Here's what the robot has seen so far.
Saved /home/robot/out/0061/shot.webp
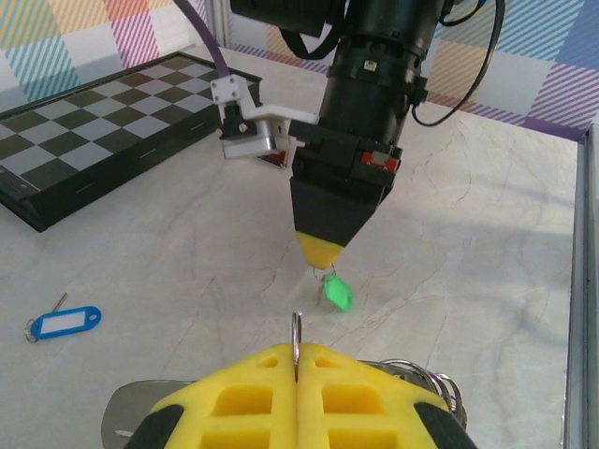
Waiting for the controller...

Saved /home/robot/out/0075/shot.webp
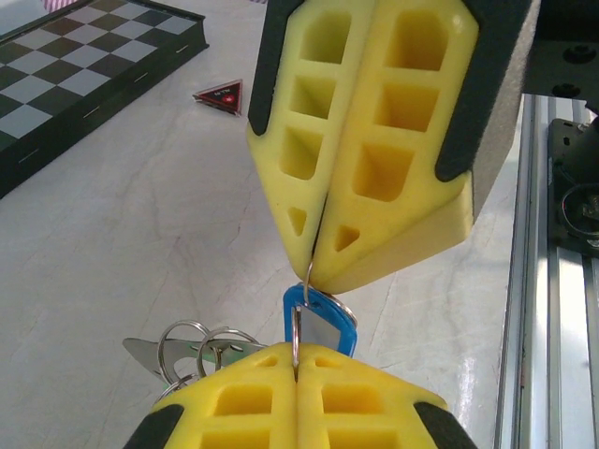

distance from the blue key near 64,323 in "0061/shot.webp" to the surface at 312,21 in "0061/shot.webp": 28.2 cm.
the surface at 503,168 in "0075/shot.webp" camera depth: 40.2 cm.
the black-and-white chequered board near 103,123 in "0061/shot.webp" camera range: 43.7 cm.
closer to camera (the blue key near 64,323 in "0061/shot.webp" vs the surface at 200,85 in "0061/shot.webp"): The blue key near 64,323 in "0061/shot.webp".
